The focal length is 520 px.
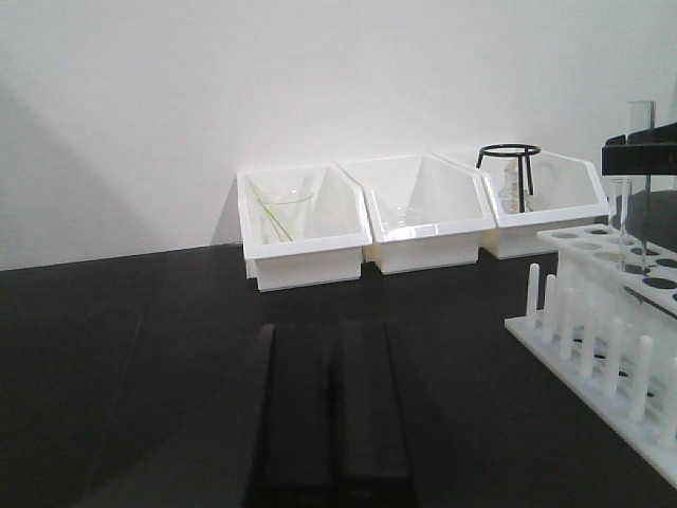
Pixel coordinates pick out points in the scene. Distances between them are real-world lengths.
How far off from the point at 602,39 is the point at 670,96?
0.173 metres

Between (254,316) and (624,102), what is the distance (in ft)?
2.401

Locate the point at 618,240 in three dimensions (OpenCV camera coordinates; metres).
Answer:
(0.256, 0.007, 0.463)

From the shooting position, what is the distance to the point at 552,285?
0.491m

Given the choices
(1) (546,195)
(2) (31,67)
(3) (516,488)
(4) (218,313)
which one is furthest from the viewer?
(1) (546,195)

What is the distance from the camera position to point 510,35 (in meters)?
0.818

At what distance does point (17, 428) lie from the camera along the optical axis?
42.6cm

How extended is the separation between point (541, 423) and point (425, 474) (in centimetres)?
36.8

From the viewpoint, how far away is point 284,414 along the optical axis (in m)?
0.086

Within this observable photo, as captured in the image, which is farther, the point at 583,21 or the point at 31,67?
the point at 583,21

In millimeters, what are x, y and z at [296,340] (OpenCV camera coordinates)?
(-6, 22, 107)

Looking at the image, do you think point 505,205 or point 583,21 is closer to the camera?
point 505,205

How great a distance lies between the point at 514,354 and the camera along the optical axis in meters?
0.479

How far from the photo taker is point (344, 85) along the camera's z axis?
2.603ft

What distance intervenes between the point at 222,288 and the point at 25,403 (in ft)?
0.836

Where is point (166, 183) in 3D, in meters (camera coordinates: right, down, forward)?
(-0.244, -0.074, 0.788)

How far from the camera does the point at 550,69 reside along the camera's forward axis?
848mm

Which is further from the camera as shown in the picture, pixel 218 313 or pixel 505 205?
pixel 505 205

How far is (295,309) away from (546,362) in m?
0.265

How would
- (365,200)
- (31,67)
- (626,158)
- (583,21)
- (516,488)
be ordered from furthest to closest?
(583,21) > (31,67) > (365,200) > (626,158) > (516,488)

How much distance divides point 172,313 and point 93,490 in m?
0.264

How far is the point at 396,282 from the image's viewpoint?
64.2cm

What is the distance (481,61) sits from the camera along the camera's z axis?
32.37 inches
